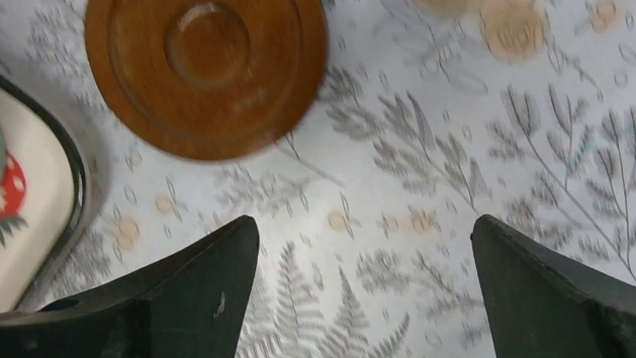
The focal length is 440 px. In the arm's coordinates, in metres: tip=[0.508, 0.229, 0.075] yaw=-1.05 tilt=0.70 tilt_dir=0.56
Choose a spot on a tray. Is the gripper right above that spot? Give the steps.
Tray: pixel (4, 246)
Going straight down, the gripper lands at: (370, 182)
Offset right in the picture ≈ -0.193 m
Offset up in the picture ≈ -0.035 m
Picture right, in the arm's axes = (cos(yaw), sin(yaw)) = (cos(-1.05), sin(-1.05)) = (0.498, -0.867)
Picture up, in the arm's axes = (-sin(yaw), cos(yaw)) = (0.867, 0.498)
Move = offset right · picture right + offset up · picture up = -0.193 · (0.498, -0.867) + (-0.035) · (0.867, 0.498) = (-0.126, 0.150) m
Target = tip + move = (0.508, 0.229) + (-0.126, 0.150) = (0.382, 0.379) m
Length of the move = √((-0.126)² + 0.150²) = 0.196 m
Lined up (within 0.02 m)? 0.196 ≥ 0.02, so no
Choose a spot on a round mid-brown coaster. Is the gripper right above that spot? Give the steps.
Round mid-brown coaster: pixel (206, 28)
Going straight down, the gripper lands at: (370, 182)
Offset right in the picture ≈ -0.075 m
Offset up in the picture ≈ 0.073 m
Picture right, in the arm's axes = (cos(yaw), sin(yaw)) = (cos(-1.05), sin(-1.05)) = (0.498, -0.867)
Picture up, in the arm's axes = (-sin(yaw), cos(yaw)) = (0.867, 0.498)
Move = offset right · picture right + offset up · picture up = -0.075 · (0.498, -0.867) + 0.073 · (0.867, 0.498) = (0.026, 0.101) m
Target = tip + move = (0.508, 0.229) + (0.026, 0.101) = (0.534, 0.330) m
Length of the move = √(0.026² + 0.101²) = 0.104 m
Lined up (within 0.02 m)? 0.104 ≥ 0.02, so no
